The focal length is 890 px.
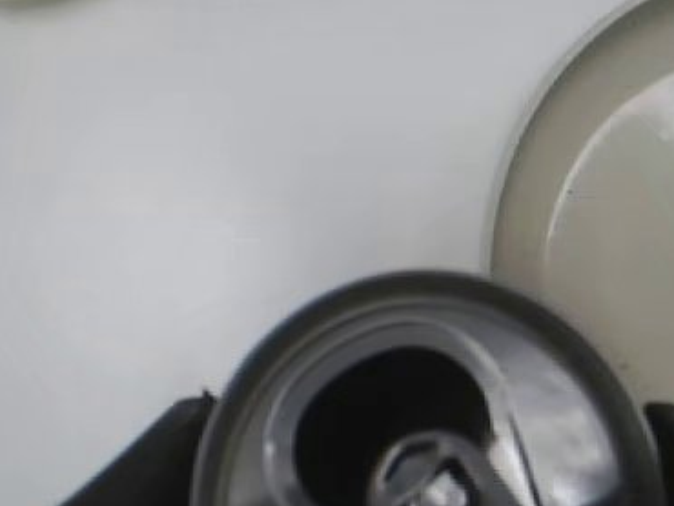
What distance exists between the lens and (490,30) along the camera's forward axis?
29.7 centimetres

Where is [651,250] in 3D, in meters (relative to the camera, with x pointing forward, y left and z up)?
(0.282, -0.101, 0.001)

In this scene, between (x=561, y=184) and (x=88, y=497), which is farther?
(x=561, y=184)

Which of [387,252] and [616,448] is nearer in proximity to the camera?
[616,448]

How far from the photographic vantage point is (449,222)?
29.0cm

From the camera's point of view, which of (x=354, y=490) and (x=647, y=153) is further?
(x=647, y=153)

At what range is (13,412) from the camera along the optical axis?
280 millimetres

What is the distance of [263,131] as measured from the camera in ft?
0.96

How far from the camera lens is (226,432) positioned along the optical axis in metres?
0.10

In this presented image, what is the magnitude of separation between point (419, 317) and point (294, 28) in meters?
0.21

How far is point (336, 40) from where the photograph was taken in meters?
0.30

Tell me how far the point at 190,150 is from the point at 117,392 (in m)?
0.08

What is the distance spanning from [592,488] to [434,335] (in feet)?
0.08

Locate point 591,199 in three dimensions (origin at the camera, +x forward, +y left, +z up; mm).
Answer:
(287, -83, 18)

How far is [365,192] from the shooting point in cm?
29.0

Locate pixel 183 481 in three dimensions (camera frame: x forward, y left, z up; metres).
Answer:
(0.102, 0.017, -0.025)

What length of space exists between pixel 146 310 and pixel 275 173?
5.9 centimetres

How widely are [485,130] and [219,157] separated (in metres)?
0.09

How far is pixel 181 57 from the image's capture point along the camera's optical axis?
0.29 m

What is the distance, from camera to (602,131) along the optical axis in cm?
28.7

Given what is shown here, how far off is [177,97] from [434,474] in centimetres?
21.7
